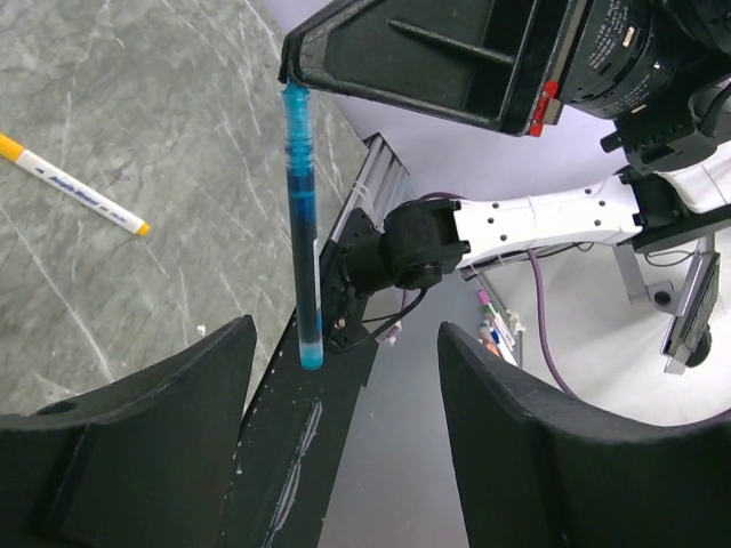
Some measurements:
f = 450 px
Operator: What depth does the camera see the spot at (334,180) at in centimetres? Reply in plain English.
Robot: In camera coordinates, the spot at (334,180) has a depth of 59.5 centimetres.
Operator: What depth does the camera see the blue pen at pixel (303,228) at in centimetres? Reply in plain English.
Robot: In camera coordinates, the blue pen at pixel (303,228) has a depth of 15.1 centimetres.
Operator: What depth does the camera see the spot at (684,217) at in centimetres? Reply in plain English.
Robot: In camera coordinates, the spot at (684,217) has a depth of 44.5 centimetres.
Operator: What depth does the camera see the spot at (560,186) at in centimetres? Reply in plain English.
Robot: In camera coordinates, the spot at (560,186) has a depth of 73.1 centimetres.
